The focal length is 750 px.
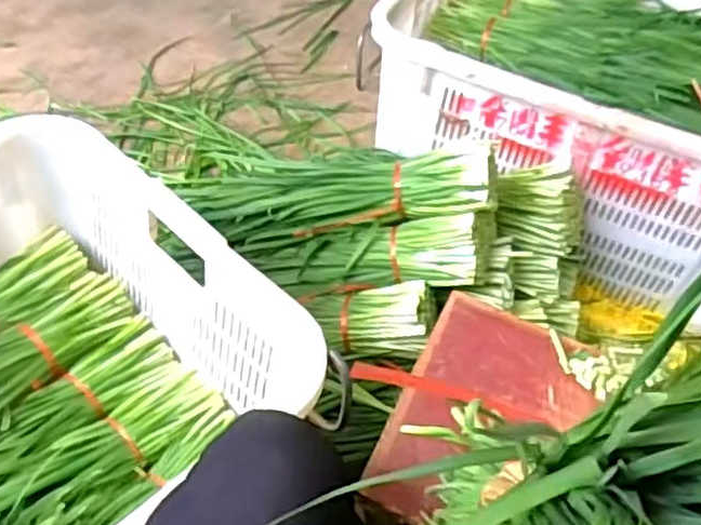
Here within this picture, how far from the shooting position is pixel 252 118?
1.334 m

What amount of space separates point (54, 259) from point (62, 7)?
835mm

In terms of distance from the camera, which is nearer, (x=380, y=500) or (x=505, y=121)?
(x=380, y=500)

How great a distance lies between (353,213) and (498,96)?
248 millimetres

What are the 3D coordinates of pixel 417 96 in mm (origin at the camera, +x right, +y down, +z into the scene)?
(91, -229, 1040)

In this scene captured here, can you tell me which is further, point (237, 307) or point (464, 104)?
point (464, 104)

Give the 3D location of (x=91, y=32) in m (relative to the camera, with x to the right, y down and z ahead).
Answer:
(-0.498, -0.442, 1.426)

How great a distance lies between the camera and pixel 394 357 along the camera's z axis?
911 millimetres

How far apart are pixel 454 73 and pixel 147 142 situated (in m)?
0.548

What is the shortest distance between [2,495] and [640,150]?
2.631ft

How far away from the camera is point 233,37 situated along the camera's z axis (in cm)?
146.0

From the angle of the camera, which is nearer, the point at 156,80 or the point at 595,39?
the point at 595,39

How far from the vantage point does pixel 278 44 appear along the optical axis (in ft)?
4.815

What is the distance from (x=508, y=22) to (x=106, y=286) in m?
0.721

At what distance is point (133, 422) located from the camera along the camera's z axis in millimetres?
763

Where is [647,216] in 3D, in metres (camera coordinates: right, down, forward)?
(0.402, -0.062, 1.033)

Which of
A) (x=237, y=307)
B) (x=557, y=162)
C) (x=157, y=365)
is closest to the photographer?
(x=237, y=307)

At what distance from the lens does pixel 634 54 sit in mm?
1063

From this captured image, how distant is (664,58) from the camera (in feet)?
3.431

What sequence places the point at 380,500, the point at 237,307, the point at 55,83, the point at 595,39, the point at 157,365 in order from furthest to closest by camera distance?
the point at 55,83, the point at 595,39, the point at 157,365, the point at 237,307, the point at 380,500

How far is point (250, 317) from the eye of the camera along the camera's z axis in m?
0.705

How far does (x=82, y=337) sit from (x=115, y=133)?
0.550 metres

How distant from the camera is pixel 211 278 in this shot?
0.720 metres
